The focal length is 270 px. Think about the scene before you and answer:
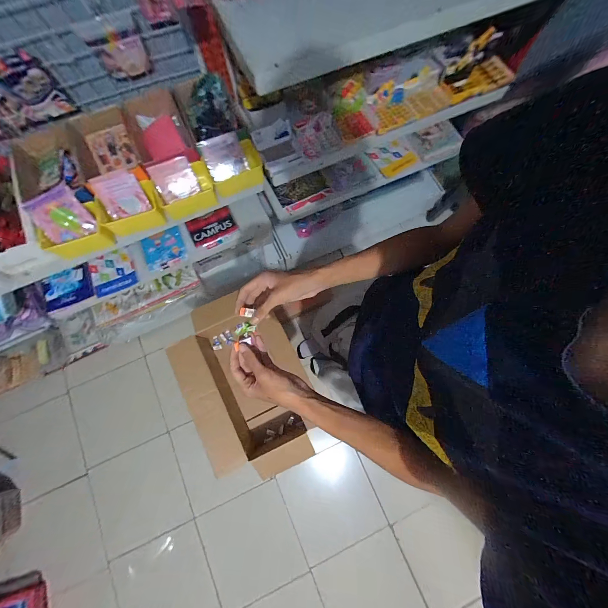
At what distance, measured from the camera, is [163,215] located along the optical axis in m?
0.760

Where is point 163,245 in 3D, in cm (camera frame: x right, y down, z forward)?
(-54.2, -22.5, 102.6)

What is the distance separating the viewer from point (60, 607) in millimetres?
1173

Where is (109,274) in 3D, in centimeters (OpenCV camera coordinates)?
(-74.0, -11.3, 101.1)

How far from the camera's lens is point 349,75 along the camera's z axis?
846 millimetres

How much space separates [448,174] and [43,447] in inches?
97.26

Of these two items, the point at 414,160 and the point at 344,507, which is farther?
the point at 344,507

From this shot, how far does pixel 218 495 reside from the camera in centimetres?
127.5

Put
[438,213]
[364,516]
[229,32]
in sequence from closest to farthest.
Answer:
1. [229,32]
2. [364,516]
3. [438,213]

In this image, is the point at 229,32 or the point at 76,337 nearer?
the point at 229,32

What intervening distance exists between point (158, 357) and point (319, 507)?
3.722 ft

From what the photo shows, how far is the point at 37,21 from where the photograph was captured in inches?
23.70

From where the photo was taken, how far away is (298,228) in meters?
1.299

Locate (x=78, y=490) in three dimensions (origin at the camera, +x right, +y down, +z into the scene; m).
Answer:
(-1.168, 0.967, 1.381)

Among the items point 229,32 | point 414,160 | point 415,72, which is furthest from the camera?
point 414,160

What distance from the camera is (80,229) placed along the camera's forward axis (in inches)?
28.62

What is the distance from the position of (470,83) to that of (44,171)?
1406mm

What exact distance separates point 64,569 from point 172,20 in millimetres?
2182

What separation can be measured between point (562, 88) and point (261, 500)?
2.154m

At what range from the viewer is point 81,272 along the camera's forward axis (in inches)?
38.37

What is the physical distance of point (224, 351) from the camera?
931mm

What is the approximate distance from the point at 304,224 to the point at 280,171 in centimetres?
44.4

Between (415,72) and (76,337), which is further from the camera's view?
(76,337)
